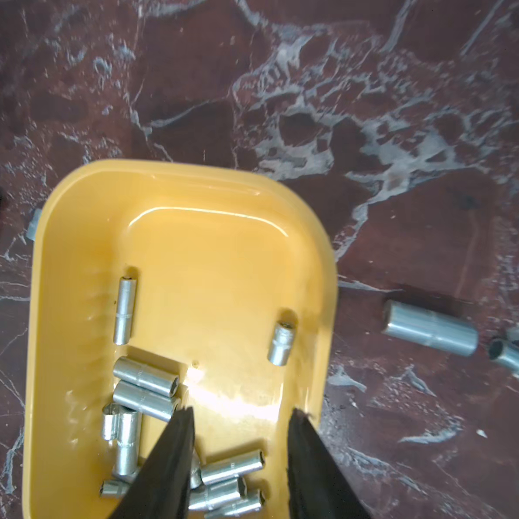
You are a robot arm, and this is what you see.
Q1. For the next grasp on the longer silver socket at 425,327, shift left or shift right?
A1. right

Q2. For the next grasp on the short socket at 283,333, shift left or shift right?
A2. right

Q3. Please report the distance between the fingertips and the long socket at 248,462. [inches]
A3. 5.4in

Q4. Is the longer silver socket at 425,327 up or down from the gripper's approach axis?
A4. down

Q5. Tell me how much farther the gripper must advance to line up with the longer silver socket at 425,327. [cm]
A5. 7.2cm

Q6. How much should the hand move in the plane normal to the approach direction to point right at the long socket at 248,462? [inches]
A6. right by 0.3in, down by 4.8in

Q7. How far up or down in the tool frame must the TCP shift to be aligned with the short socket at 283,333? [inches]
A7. down by 1.5in

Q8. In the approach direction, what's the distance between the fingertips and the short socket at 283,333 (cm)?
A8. 8.8cm

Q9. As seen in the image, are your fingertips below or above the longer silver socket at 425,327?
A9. below

